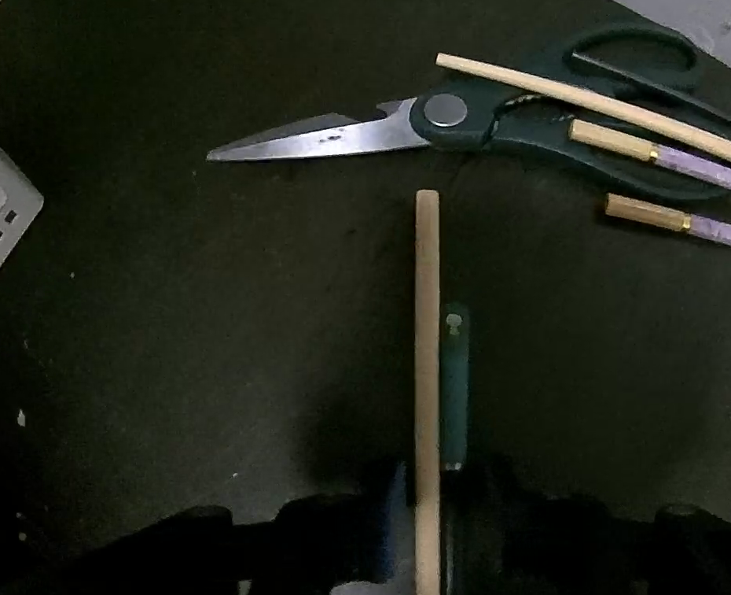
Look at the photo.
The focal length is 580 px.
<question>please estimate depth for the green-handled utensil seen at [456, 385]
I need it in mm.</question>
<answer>165 mm.</answer>
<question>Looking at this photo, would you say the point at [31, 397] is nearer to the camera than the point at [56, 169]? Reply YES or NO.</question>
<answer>YES.</answer>
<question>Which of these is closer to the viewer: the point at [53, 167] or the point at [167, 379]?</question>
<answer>The point at [167, 379].</answer>
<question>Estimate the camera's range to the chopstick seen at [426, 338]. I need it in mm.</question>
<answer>169 mm.</answer>
